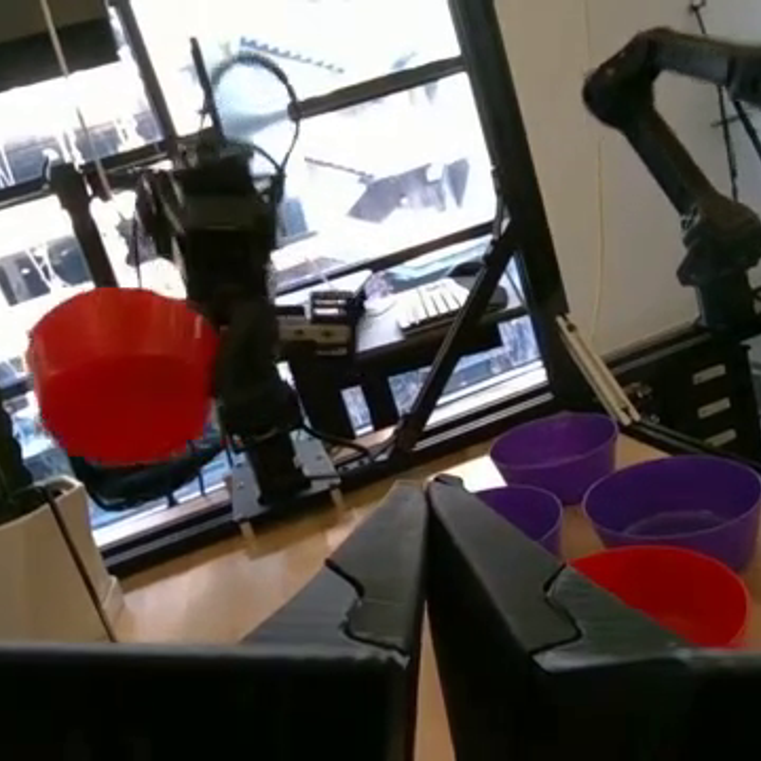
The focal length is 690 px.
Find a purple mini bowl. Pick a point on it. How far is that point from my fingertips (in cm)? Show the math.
Where the fingertips would meet: pixel (425, 506), depth ~ 11.0 cm
Purple mini bowl: pixel (677, 499), depth ~ 52.5 cm
Forward = object depth - fingertip depth = 52.5 - 11.0 = 41.5 cm
Right of the fingertips ~ 23.3 cm
Down from the fingertips ~ 6.8 cm
Distance = sqrt(forward**2 + right**2 + down**2) = sqrt(41.5**2 + 23.3**2 + 6.8**2) = 48.1 cm
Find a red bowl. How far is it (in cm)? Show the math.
Position in the image: (123, 349)
Edge pixels: (115, 464), (126, 291)
Span in the image = sqrt((126 - 115)**2 + (464 - 291)**2) = 173 px
Actual span ~ 10.7 cm
Depth = focal length * actual span / span in the image = 690 * 10.7 / 173 = 42.7 cm
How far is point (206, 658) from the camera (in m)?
0.035
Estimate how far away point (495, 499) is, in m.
0.577
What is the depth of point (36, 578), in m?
0.571
